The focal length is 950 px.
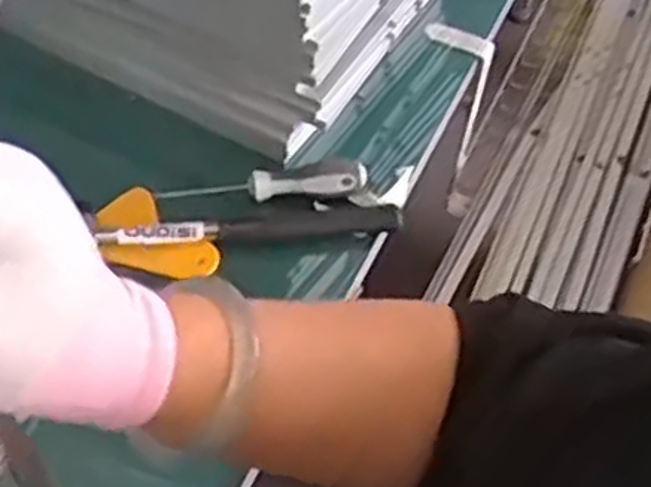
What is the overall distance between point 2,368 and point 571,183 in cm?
87.3

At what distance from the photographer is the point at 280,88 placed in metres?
0.701

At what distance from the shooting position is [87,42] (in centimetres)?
75.3

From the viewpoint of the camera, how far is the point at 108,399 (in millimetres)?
320

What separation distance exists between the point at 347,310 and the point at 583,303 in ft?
2.600

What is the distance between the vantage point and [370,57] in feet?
2.541

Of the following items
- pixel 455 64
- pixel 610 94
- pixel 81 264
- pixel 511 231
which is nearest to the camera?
pixel 81 264

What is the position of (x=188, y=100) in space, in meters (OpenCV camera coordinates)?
(-0.109, -0.114, 0.747)

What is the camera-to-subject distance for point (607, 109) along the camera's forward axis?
1.027 metres

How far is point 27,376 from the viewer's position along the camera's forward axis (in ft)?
0.978

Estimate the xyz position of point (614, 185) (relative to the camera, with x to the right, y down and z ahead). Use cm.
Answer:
(30.6, -6.3, 102.8)

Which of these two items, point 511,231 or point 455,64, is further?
point 511,231

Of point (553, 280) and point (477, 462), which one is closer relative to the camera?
point (477, 462)

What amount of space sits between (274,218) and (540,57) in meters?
0.556

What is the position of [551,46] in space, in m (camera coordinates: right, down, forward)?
(0.265, -0.232, 1.123)

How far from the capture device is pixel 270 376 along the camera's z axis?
416 mm

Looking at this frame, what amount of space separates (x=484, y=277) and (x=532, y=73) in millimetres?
255

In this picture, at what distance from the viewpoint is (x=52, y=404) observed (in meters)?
0.309

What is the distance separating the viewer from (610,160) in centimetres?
100.8

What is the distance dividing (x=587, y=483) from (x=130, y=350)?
6.40 inches

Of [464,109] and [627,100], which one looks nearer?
[464,109]

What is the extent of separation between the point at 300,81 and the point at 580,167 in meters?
0.470

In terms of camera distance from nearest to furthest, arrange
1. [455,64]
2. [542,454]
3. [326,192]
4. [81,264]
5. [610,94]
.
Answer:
1. [81,264]
2. [542,454]
3. [326,192]
4. [455,64]
5. [610,94]
